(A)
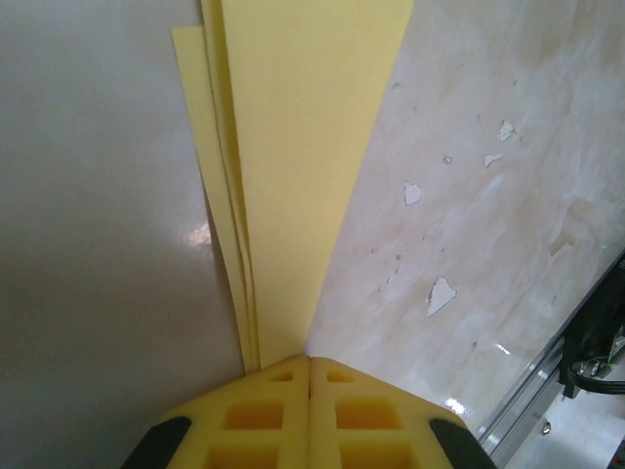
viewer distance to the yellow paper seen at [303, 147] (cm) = 7.4
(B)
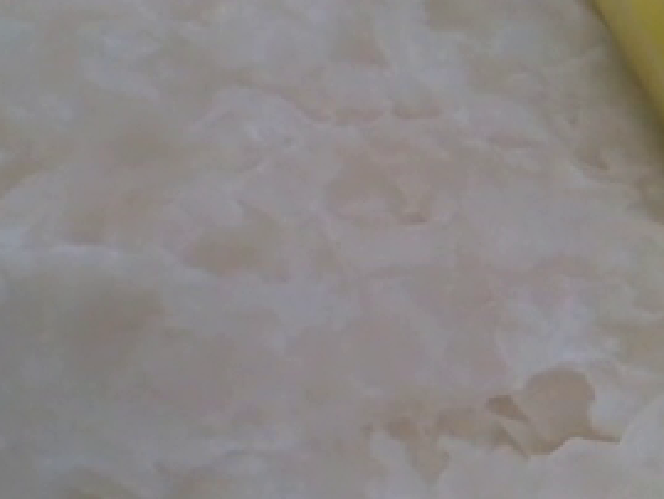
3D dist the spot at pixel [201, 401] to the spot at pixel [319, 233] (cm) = 7.1
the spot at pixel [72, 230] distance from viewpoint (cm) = 28.7
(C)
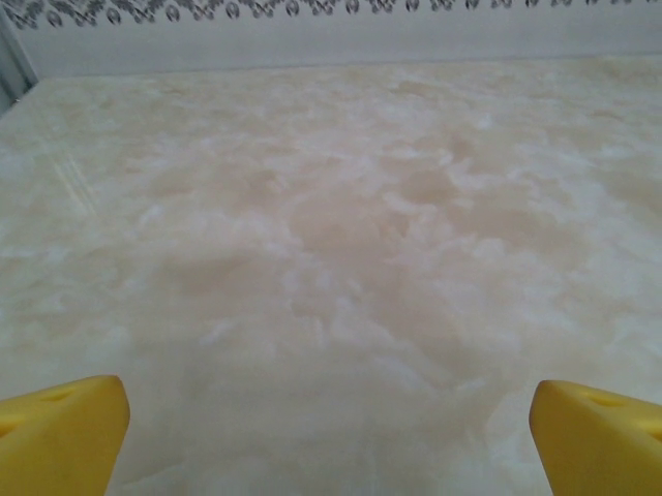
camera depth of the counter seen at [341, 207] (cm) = 25.5
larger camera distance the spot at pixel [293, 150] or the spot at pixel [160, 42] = spot at pixel [160, 42]
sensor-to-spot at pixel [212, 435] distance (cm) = 16.1
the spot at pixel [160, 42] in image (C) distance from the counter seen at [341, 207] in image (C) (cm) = 30.8
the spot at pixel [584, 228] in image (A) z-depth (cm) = 20.3
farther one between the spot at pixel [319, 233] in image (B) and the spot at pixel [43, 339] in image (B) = spot at pixel [319, 233] in image (B)
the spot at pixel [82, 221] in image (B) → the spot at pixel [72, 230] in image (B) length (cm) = 0.5
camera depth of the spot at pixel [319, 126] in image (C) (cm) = 32.4
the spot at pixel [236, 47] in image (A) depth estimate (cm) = 6.0
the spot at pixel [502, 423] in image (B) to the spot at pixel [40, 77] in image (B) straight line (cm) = 18.3
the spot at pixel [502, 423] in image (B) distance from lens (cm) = 30.2
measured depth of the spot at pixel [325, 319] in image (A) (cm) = 9.4
